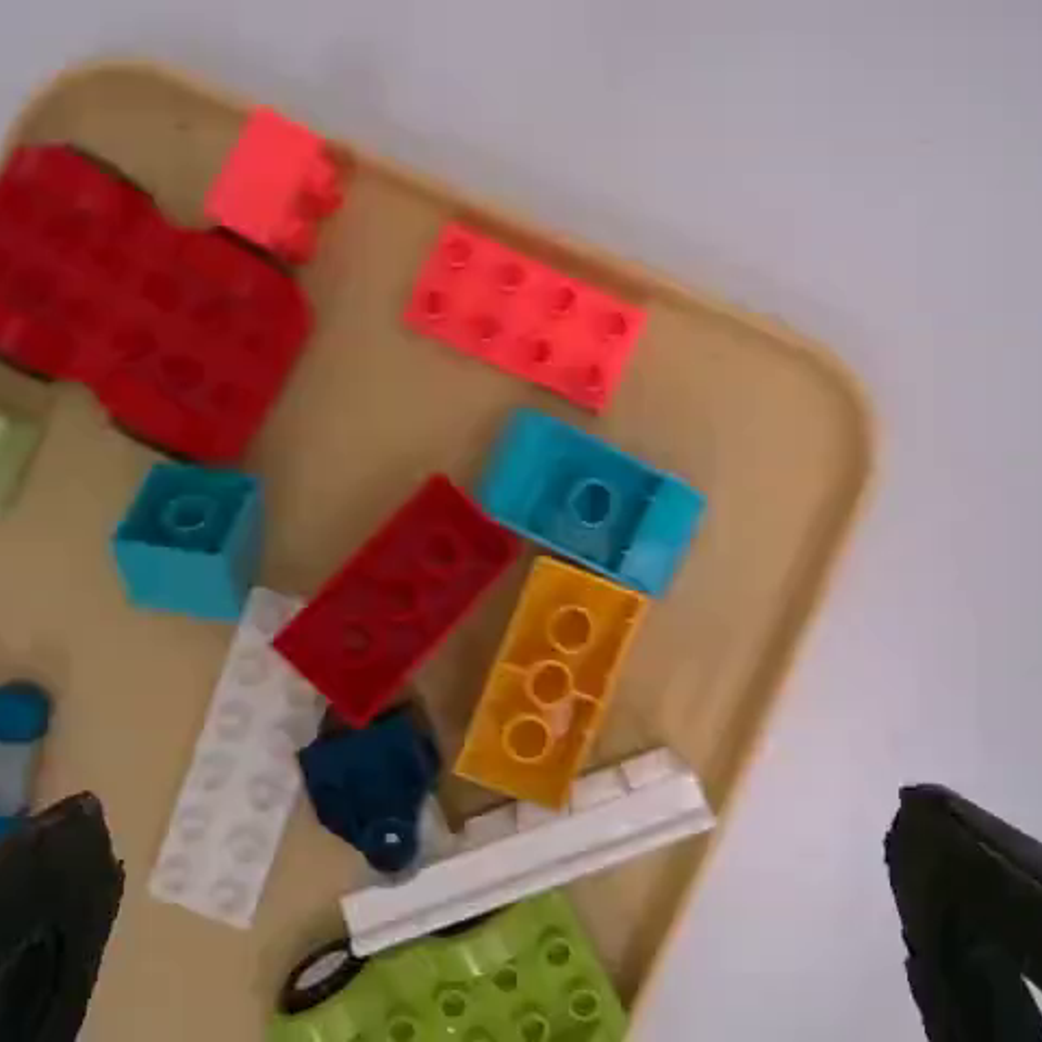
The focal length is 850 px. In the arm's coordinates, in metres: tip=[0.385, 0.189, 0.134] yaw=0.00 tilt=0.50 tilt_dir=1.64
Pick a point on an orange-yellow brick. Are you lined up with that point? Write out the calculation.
Orange-yellow brick: at (554, 678)
Going straight down, the gripper lands at: (522, 676)
Error right in the image ≈ 0.009 m
Error up in the image ≈ 0.000 m
Image right, in the arm's axes = (cos(yaw), sin(yaw)) = (cos(0.00), sin(0.00)) = (1.000, 0.000)
Image up, in the arm's axes = (-sin(yaw), cos(yaw)) = (0.000, 1.000)
Move = error right × image right + error up × image up = 0.009 × (1.000, 0.000) + 0.000 × (0.000, 1.000) = (0.009, 0.000) m
Target = tip + move = (0.385, 0.189) + (0.009, 0.000) = (0.394, 0.189) m
Length of the move = √(0.009² + 0.000²) = 0.009 m
Lined up (within 0.02 m)? 0.009 < 0.02, so yes
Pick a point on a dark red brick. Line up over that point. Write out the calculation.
Dark red brick: at (396, 600)
Going straight down, the gripper lands at: (522, 676)
Error right in the image ≈ -0.033 m
Error up in the image ≈ 0.022 m
Image right, in the arm's axes = (cos(yaw), sin(yaw)) = (cos(0.00), sin(0.00)) = (1.000, 0.000)
Image up, in the arm's axes = (-sin(yaw), cos(yaw)) = (0.000, 1.000)
Move = error right × image right + error up × image up = -0.033 × (1.000, 0.000) + 0.022 × (0.000, 1.000) = (-0.033, 0.022) m
Target = tip + move = (0.385, 0.189) + (-0.033, 0.022) = (0.352, 0.211) m
Length of the move = √((-0.033)² + 0.022²) = 0.040 m
Lined up already (within 0.02 m)? 0.040 ≥ 0.02, so no
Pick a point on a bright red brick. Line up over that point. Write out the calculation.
Bright red brick: at (528, 313)
Going straight down, the gripper lands at: (522, 676)
Error right in the image ≈ 0.003 m
Error up in the image ≈ 0.103 m
Image right, in the arm's axes = (cos(yaw), sin(yaw)) = (cos(0.00), sin(0.00)) = (1.000, 0.000)
Image up, in the arm's axes = (-sin(yaw), cos(yaw)) = (0.000, 1.000)
Move = error right × image right + error up × image up = 0.003 × (1.000, 0.000) + 0.103 × (0.000, 1.000) = (0.003, 0.103) m
Target = tip + move = (0.385, 0.189) + (0.003, 0.103) = (0.388, 0.292) m
Length of the move = √(0.003² + 0.103²) = 0.103 m
Lined up already (within 0.02 m)? 0.103 ≥ 0.02, so no
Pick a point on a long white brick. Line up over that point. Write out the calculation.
Long white brick: at (237, 767)
Going straight down, the gripper lands at: (522, 676)
Error right in the image ≈ -0.083 m
Error up in the image ≈ -0.027 m
Image right, in the arm's axes = (cos(yaw), sin(yaw)) = (cos(0.00), sin(0.00)) = (1.000, 0.000)
Image up, in the arm's axes = (-sin(yaw), cos(yaw)) = (0.000, 1.000)
Move = error right × image right + error up × image up = -0.083 × (1.000, 0.000) + (-0.027) × (0.000, 1.000) = (-0.083, -0.027) m
Target = tip + move = (0.385, 0.189) + (-0.083, -0.027) = (0.302, 0.162) m
Length of the move = √((-0.083)² + (-0.027)²) = 0.087 m
Lined up already (within 0.02 m)? 0.087 ≥ 0.02, so no
